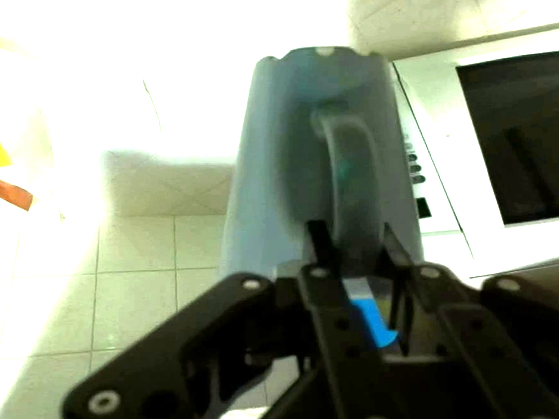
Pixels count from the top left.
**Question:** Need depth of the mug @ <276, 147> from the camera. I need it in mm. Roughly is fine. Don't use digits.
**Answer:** one hundred eighty-seven millimetres

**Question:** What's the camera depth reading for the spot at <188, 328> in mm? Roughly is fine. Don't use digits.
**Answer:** one hundred two millimetres

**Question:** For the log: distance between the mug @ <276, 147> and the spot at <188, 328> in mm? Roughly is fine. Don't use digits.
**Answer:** one hundred one millimetres

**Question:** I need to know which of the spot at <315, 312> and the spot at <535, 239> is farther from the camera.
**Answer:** the spot at <535, 239>

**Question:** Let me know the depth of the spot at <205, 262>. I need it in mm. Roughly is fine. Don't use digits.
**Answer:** seven hundred five millimetres

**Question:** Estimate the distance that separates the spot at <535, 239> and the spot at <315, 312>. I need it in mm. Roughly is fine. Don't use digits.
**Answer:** three hundred thirty-seven millimetres

